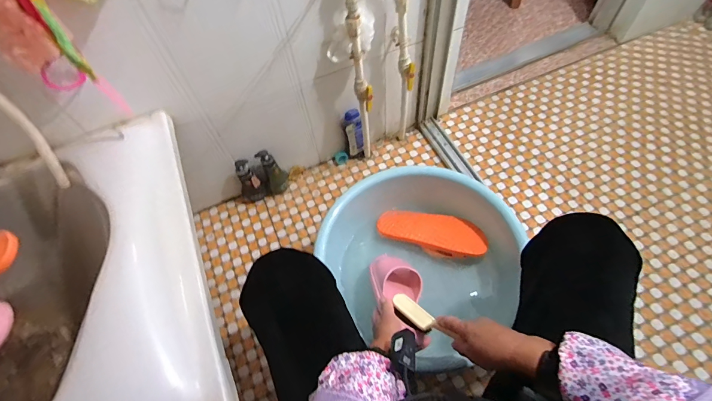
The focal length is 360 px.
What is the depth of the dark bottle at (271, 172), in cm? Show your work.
Opposite edges: (265, 149), (282, 193)
Physical size across the view ≈ 14.8 cm
Size in pixels = sqrt((282 - 265)^2 + (193 - 149)^2) = 47 px
Distance from the camera = focal length * physical size / size in pixels = 360 * 14.8 / 47 = 113.4 cm
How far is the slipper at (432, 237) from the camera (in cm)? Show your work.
Opposite edges: (376, 225), (487, 242)
Physical size across the view ≈ 27.8 cm
Size in pixels = sqrt((487 - 376)^2 + (242 - 225)^2) = 112 px
Distance from the camera = focal length * physical size / size in pixels = 360 * 27.8 / 112 = 89.4 cm
